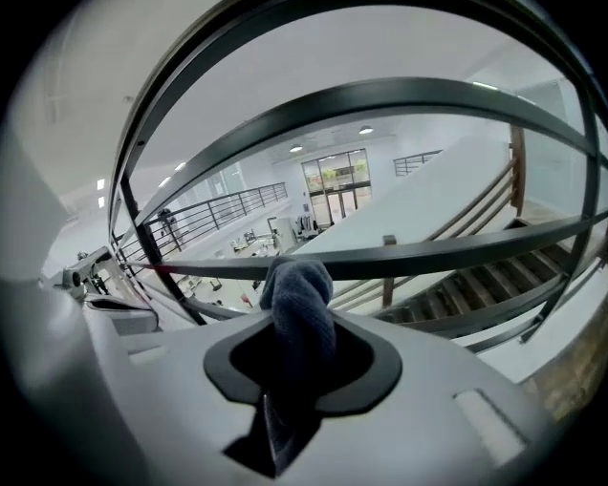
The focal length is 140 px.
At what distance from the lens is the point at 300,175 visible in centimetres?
685.6

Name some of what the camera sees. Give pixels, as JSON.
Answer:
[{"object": "cloth", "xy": [298, 305]}, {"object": "horizontal bar", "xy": [447, 249]}]

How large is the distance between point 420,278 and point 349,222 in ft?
3.874

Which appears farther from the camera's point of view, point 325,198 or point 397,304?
point 325,198

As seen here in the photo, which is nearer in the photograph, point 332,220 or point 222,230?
point 222,230

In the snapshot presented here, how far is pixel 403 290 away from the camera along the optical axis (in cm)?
164.9

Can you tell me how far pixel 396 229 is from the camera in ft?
4.689

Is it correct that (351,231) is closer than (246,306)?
Yes

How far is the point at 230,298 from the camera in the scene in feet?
17.354

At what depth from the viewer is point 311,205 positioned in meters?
7.438

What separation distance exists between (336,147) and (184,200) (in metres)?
7.858

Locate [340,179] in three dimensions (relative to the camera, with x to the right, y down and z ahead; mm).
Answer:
(1799, -3107, 6600)

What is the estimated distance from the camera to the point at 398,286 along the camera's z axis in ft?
5.404

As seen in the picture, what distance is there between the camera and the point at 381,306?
74.26 inches

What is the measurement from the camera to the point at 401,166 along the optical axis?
4689mm

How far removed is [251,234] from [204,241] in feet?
21.002

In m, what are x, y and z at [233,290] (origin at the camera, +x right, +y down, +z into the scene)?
(-2.968, 2.023, 5.634)

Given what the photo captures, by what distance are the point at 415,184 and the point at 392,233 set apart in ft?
1.905
